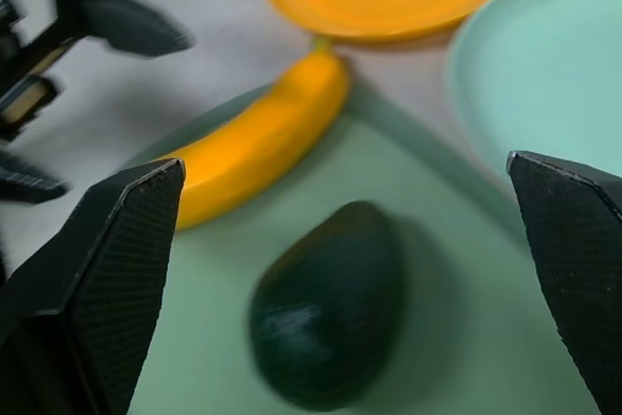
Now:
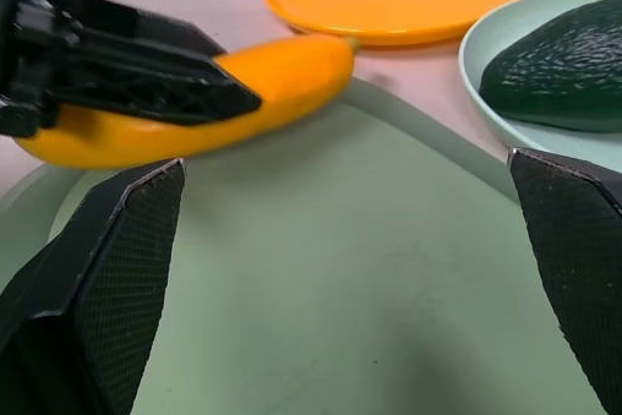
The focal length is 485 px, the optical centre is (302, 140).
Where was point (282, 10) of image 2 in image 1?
[283, 6]
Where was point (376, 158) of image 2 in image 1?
[375, 174]
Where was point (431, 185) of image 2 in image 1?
[422, 201]
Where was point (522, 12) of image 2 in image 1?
[516, 1]
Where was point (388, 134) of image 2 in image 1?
[386, 147]
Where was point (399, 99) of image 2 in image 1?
[396, 107]
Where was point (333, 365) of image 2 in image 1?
hidden
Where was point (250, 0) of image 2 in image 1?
out of view
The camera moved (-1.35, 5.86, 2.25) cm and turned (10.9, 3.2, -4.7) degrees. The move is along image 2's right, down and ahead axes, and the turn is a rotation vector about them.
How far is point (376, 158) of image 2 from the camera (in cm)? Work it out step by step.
Same point in image 1: (375, 174)
Lens distortion: small
Corrected for the turn = (375, 174) rotated by (-10.9, -3.2, 4.7) degrees = (342, 274)
Parallax in y = 274 - 158 = 116 px
Pixels from centre = 274 - 140 = 134 px
Depth = (focal length · move down - pixels from centre · move ahead) / parallax = (485 · 5.86 - 134 · 2.25) / 116 = (2842.1 - 301.5) / 116 = 2540.6 / 116 = 21.9 cm
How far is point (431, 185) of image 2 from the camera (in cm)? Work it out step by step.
Same point in image 1: (422, 201)
Lens distortion: small
Corrected for the turn = (422, 201) rotated by (-10.9, -3.2, 4.7) degrees = (389, 306)
Parallax in y = 306 - 185 = 121 px
Pixels from centre = 306 - 140 = 166 px
Depth = (focal length · move down - pixels from centre · move ahead) / parallax = (485 · 5.86 - 166 · 2.25) / 121 = (2842.1 - 373.5) / 121 = 2468.6 / 121 = 20.4 cm
